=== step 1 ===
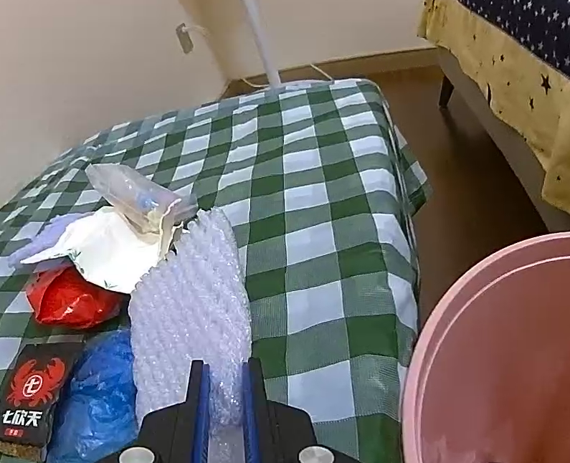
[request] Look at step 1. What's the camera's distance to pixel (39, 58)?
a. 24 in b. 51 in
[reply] a. 24 in
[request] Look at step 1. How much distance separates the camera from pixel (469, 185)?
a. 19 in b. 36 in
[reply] b. 36 in
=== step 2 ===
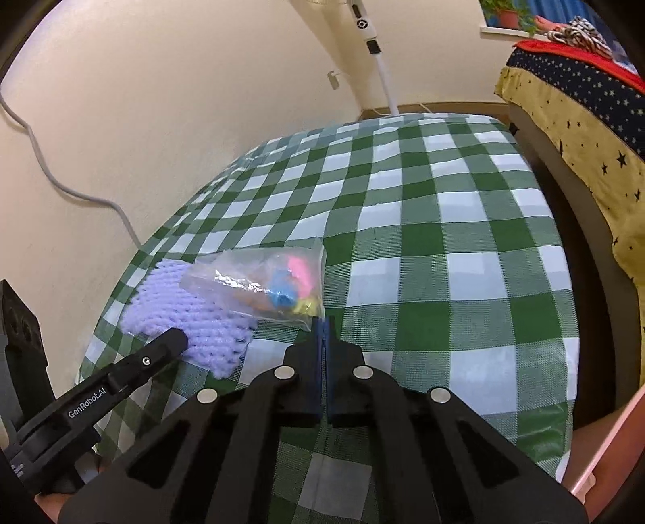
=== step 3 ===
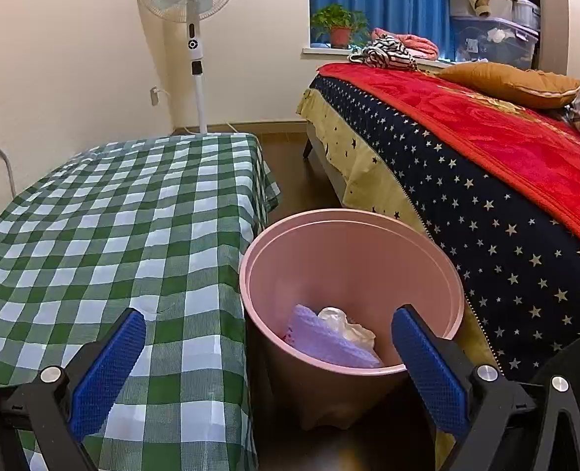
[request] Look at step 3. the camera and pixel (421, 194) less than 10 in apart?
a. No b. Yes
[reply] a. No
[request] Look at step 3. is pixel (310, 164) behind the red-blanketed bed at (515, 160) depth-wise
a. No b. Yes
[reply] b. Yes
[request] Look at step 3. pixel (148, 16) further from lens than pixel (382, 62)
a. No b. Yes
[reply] b. Yes
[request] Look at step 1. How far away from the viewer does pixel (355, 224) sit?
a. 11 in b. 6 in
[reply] a. 11 in
